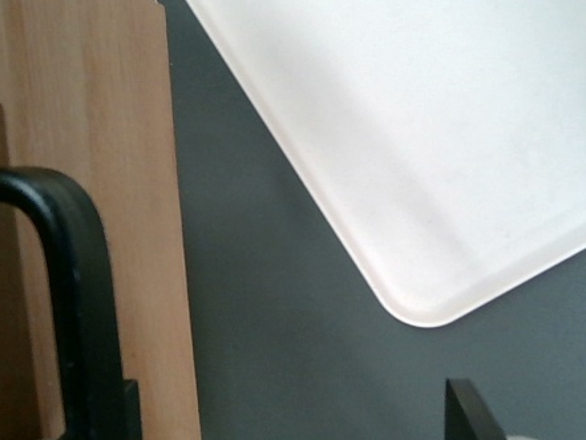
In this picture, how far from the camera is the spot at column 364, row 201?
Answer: about 0.348 m
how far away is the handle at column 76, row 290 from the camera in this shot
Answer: about 0.101 m
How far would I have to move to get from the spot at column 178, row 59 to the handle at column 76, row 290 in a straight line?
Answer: about 0.311 m
